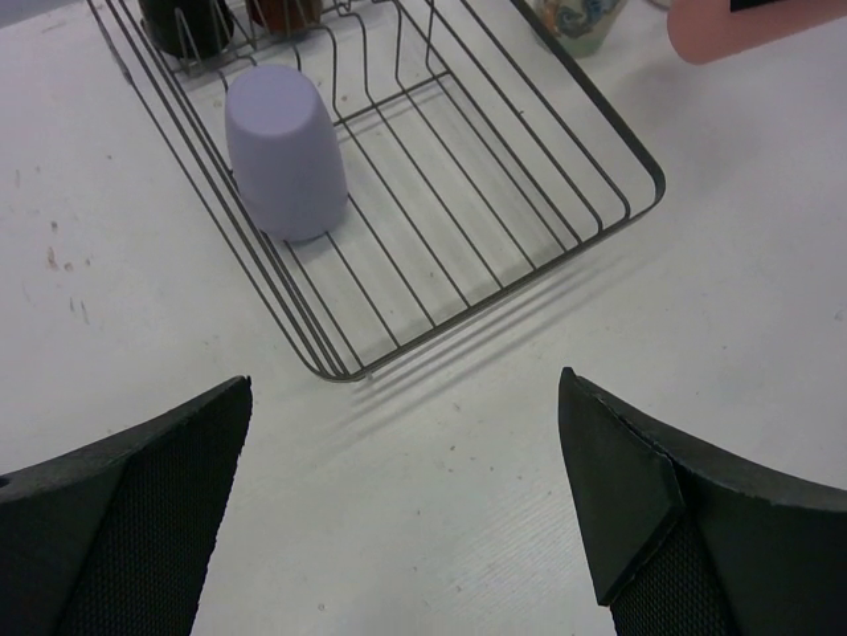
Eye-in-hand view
Before I go further, how long is the lavender tumbler?
It's 12.0 cm long.

open gripper how much for the lavender tumbler?
It measures about 6.6 cm.

Please report the distance between the lens and the lavender tumbler.
Looks like 29.5 cm.

